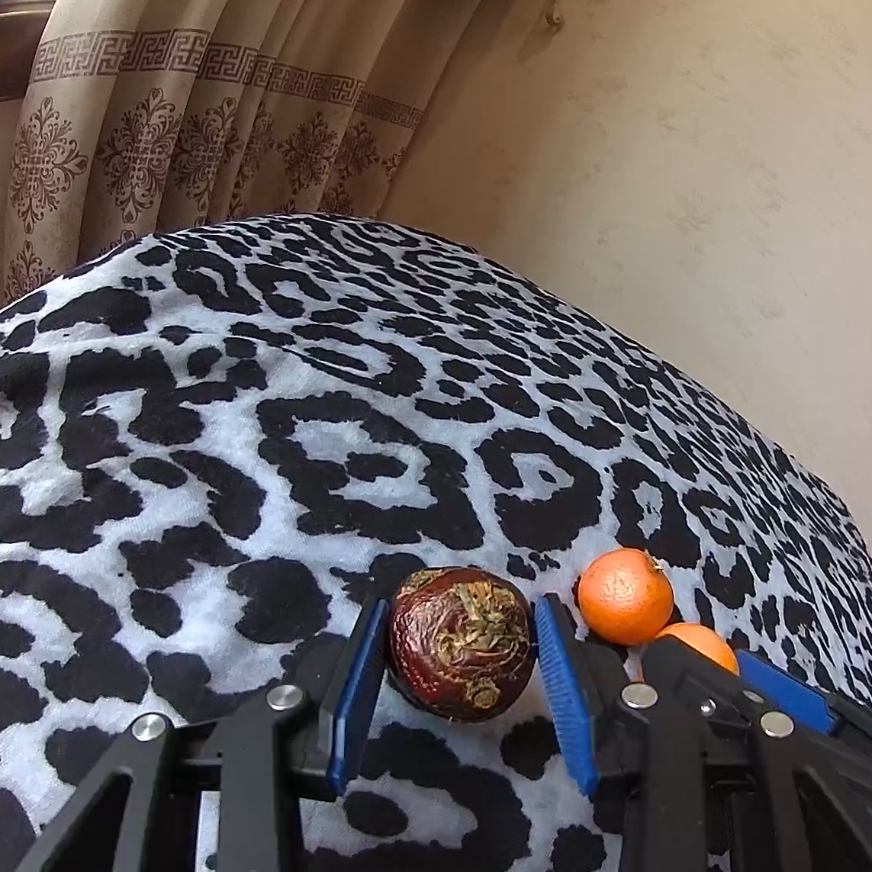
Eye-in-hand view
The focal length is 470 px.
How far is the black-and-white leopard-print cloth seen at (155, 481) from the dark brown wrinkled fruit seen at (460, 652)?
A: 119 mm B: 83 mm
A
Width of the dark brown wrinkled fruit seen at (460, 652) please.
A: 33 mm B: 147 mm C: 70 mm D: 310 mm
A
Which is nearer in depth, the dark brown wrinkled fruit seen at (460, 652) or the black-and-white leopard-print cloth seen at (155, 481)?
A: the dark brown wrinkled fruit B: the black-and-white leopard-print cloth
A
